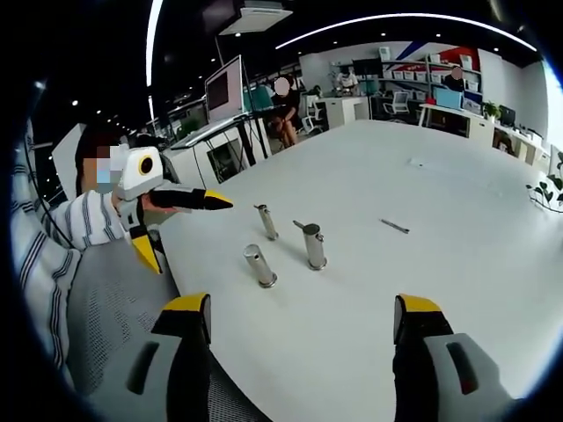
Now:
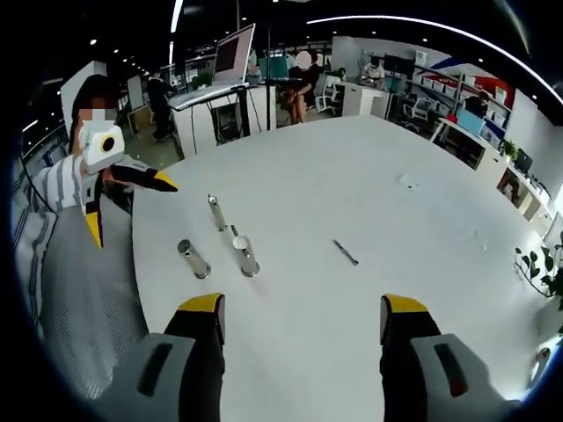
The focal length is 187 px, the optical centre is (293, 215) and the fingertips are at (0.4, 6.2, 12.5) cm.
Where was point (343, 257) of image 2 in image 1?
[395, 230]
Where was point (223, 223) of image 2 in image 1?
[274, 232]
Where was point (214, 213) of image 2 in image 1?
[264, 222]
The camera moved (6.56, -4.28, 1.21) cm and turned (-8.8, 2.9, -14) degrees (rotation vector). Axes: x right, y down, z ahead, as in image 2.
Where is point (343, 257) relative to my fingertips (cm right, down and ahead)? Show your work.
Match in image 1: (395, 230)
Lens distortion: too large to triangulate
Depth by eye ≈ 25.9 cm
Right of the camera ≈ 7.2 cm
Down from the camera ≈ 6.2 cm
Offset = (right, down, depth) - fingertips = (7.2, 6.2, 25.9) - (0.4, 6.2, 12.5) = (6.8, 0.0, 13.4) cm
Between the fingers? no
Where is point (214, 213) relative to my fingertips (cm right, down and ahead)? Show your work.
Match in image 1: (264, 222)
Lens distortion: too large to triangulate
Depth by eye ≈ 25.9 cm
Right of the camera ≈ -11.8 cm
Down from the camera ≈ -0.3 cm
Offset = (right, down, depth) - fingertips = (-11.8, -0.3, 25.9) - (0.4, 6.2, 12.5) = (-12.2, -6.5, 13.4) cm
Between the fingers? no
